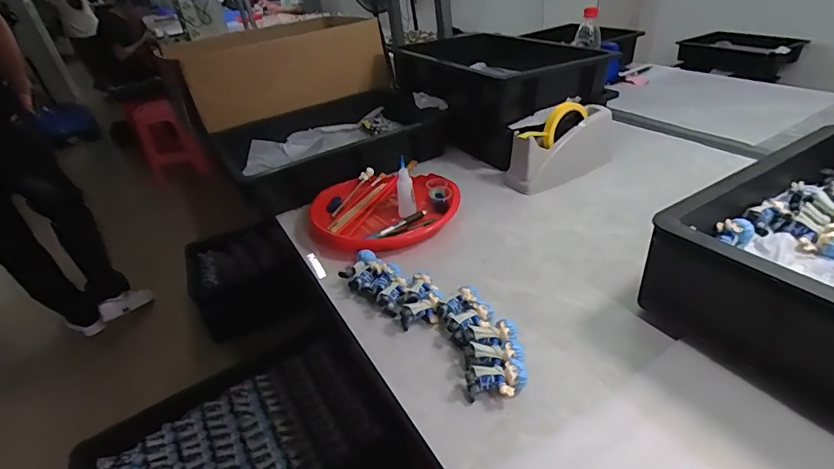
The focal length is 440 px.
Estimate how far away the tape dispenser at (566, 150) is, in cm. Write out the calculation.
Edge pixels: (503, 177), (614, 130)
True size ≈ 22.1 cm
Size in the image = sqrt((614 - 503)^2 + (177 - 130)^2) = 121 px
Distance = focal length * true size / size in the image = 440 * 22.1 / 121 = 80.4 cm
